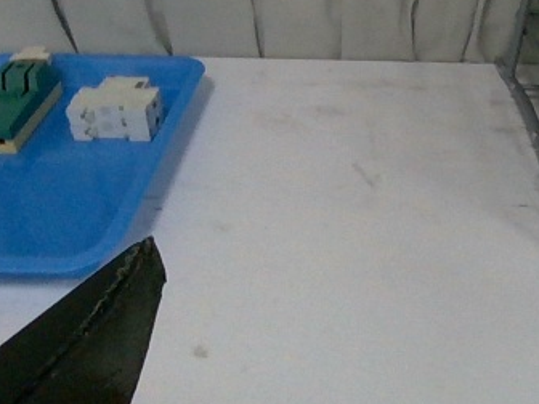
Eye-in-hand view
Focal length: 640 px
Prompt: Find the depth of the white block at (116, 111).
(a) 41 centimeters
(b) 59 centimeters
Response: (b)

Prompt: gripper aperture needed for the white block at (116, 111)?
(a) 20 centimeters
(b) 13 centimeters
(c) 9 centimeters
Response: (c)

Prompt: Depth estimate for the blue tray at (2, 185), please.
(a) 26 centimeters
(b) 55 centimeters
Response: (b)

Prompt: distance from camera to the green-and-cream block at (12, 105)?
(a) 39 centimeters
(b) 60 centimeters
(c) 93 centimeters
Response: (b)

